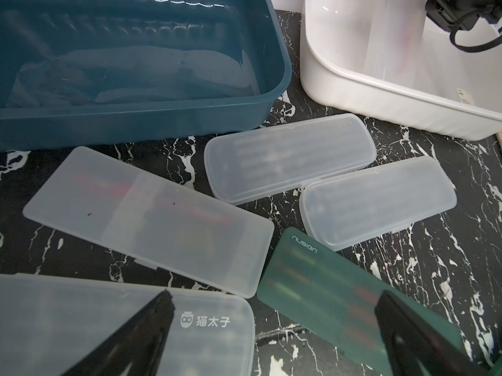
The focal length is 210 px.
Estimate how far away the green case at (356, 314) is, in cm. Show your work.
Real span ≈ 7.0 cm
Opposite edges: (337, 347), (379, 279)
Apparent span = sqrt((379 - 337)^2 + (347 - 279)^2) = 80 px
Distance = focal length * real span / apparent span = 210 * 7.0 / 80 = 18.4 cm
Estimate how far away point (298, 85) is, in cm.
31.4
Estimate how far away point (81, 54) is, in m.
0.248
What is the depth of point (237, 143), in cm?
23.8
